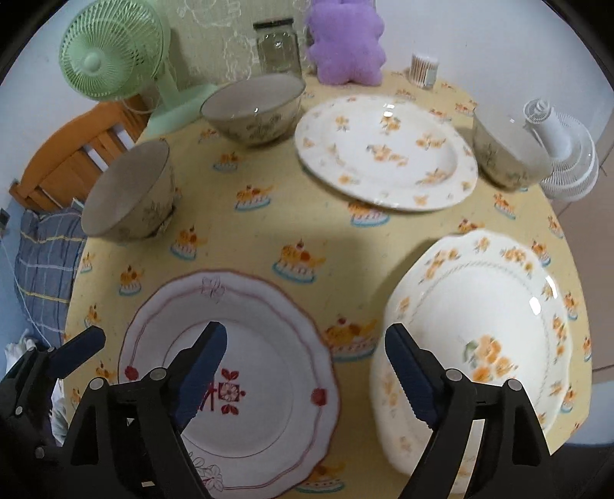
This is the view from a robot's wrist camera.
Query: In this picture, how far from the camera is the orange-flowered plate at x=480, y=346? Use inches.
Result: It's roughly 5.7 inches from the lens.
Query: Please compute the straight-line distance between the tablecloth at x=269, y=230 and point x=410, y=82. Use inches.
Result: Around 16.9 inches.
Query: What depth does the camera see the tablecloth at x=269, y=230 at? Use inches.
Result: Close to 8.3 inches.
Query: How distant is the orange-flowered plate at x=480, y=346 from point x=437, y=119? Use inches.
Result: approx 10.5 inches
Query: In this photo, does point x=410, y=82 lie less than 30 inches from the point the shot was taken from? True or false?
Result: true
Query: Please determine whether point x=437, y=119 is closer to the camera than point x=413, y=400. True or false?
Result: false
